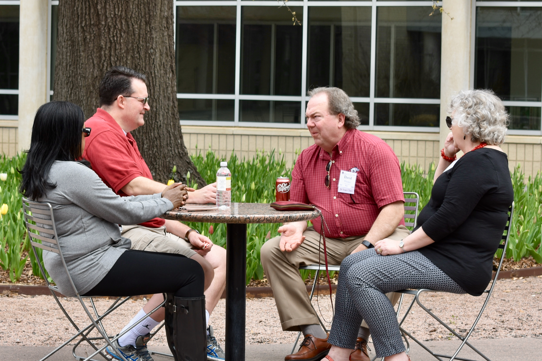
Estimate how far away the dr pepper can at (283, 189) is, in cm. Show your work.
Edges: (282, 177), (282, 201)
Real span: about 13.7 cm
Span in pixels = 201 - 177 = 24 px
Focal length: about 1170 px
Depth = focal length * real span / span in pixels = 1170 * 13.7 / 24 = 667.9 cm
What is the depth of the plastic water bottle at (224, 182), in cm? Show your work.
Edges: (223, 161), (223, 209)
Real span: about 24.9 cm
Span in pixels = 209 - 161 = 48 px
Depth = focal length * real span / span in pixels = 1170 * 24.9 / 48 = 606.9 cm
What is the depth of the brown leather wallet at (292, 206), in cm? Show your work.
Edges: (270, 205), (314, 206)
Real span: about 22.3 cm
Span in pixels = sqrt((314 - 270)^2 + (206 - 205)^2) = 44 px
Depth = focal length * real span / span in pixels = 1170 * 22.3 / 44 = 593.0 cm
